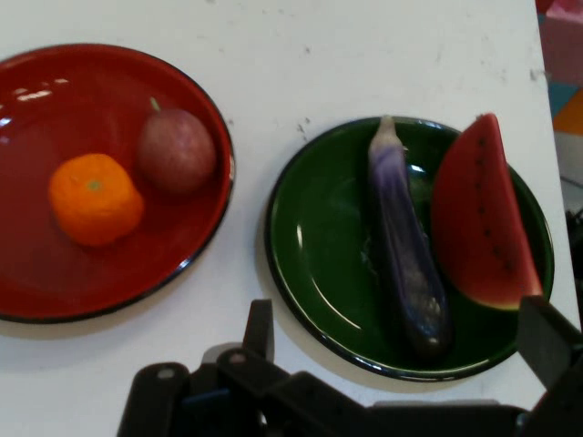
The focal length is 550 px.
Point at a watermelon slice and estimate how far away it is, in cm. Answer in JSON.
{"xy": [482, 218], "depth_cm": 40.0}
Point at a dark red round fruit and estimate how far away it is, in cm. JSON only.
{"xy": [176, 149], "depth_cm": 41.5}
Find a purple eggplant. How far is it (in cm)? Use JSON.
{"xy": [406, 246], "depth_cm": 41.7}
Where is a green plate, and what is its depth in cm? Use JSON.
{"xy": [319, 246], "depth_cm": 44.6}
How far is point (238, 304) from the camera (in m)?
0.42
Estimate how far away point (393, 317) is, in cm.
40.8
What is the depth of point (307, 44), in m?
0.56
